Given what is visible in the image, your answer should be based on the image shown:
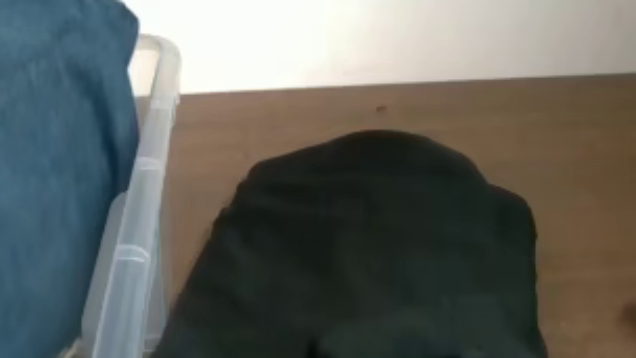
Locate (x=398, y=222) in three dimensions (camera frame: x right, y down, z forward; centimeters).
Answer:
(4.3, 2.4, 37.7)

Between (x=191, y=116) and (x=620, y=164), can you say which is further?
(x=191, y=116)

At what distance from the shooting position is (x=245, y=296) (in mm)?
337

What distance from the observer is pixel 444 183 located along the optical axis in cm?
40.8

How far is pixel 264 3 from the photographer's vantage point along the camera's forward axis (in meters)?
0.592

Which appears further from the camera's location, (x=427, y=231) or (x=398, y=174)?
(x=398, y=174)

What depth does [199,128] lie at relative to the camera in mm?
559

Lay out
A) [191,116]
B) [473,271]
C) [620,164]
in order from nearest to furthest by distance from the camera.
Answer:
[473,271], [620,164], [191,116]

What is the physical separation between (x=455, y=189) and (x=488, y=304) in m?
0.106

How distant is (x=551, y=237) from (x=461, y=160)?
0.071 metres

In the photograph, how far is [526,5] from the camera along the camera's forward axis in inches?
24.41

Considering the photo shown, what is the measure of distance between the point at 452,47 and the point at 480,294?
35.5cm

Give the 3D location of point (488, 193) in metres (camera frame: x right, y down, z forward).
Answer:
(0.099, 0.008, 0.410)

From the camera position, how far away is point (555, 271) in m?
0.403

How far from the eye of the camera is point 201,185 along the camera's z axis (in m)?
0.480

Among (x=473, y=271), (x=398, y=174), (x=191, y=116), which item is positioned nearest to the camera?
(x=473, y=271)

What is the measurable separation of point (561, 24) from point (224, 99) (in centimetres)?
31.2

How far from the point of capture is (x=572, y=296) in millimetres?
384

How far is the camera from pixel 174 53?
325 millimetres

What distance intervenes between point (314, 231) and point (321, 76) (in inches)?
11.38

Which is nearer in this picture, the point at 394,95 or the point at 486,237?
the point at 486,237

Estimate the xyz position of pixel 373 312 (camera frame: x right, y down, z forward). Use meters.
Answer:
(0.024, 0.061, 0.313)

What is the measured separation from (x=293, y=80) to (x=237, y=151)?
5.32 inches
